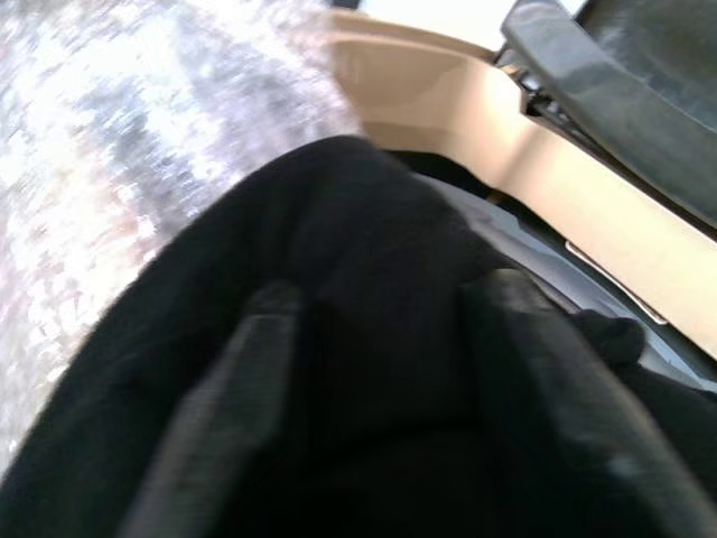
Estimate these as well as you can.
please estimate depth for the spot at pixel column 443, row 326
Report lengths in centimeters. Its depth is about 9.2 centimeters.
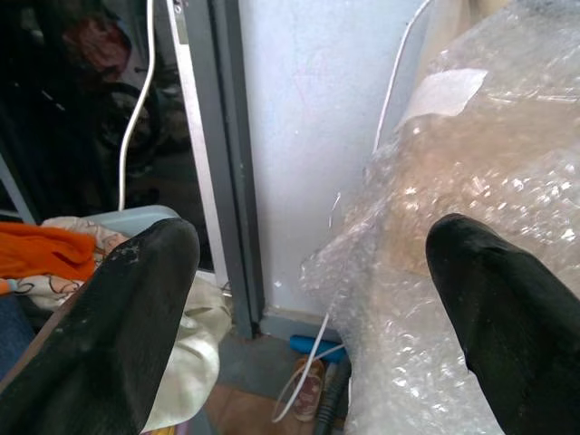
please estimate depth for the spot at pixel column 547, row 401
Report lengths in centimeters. Its depth is about 6.0 centimeters.
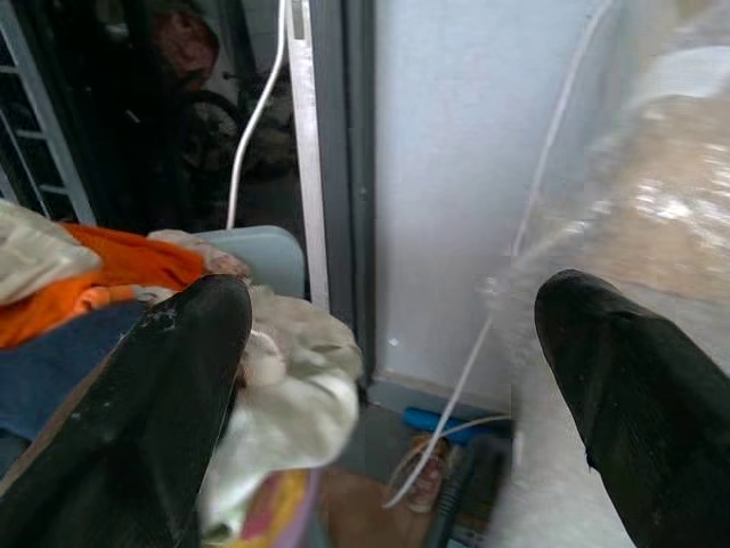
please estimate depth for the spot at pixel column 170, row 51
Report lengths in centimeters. Its depth is about 96.2 centimeters.
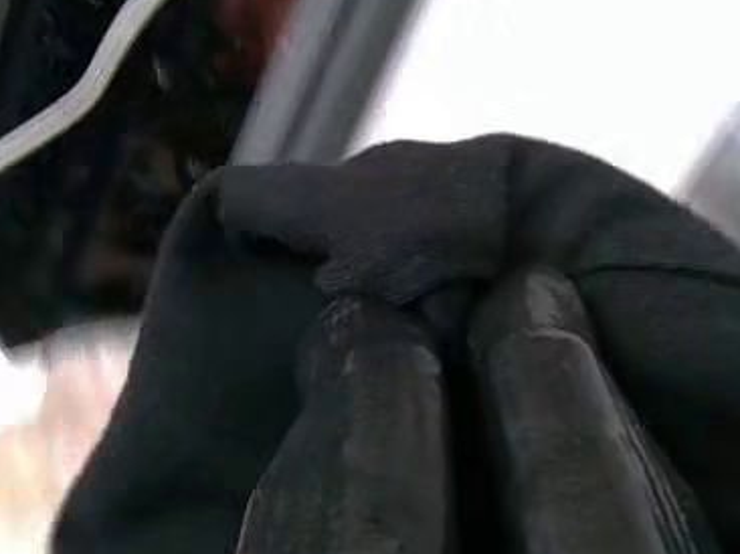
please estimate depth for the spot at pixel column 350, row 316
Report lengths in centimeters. Its depth is about 8.3 centimeters.
